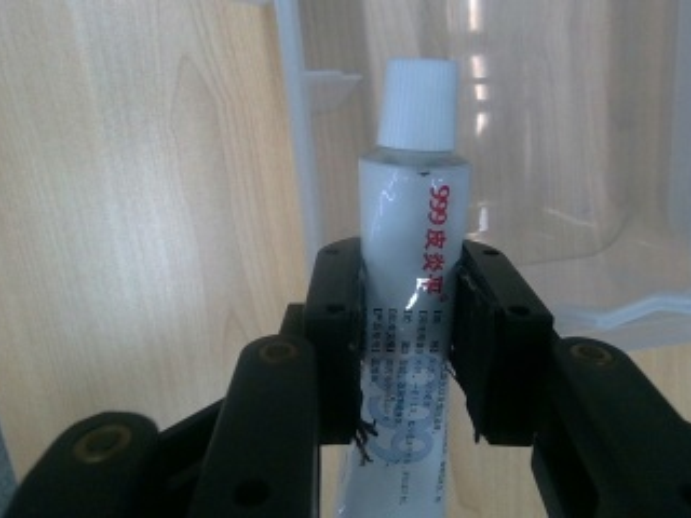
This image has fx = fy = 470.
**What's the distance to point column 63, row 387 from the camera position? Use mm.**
approximately 249 mm

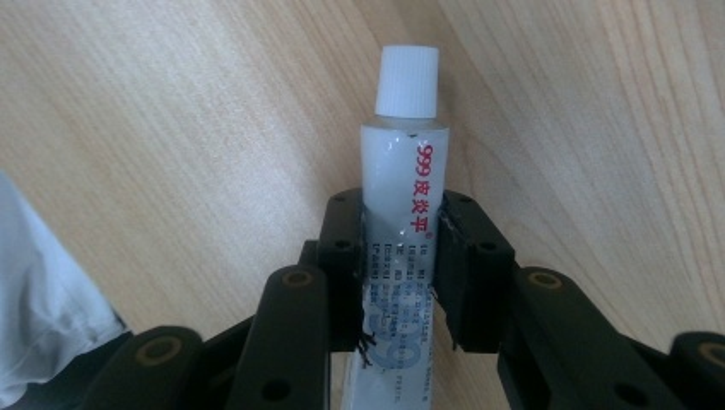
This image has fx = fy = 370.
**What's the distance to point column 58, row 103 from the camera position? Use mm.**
approximately 107 mm

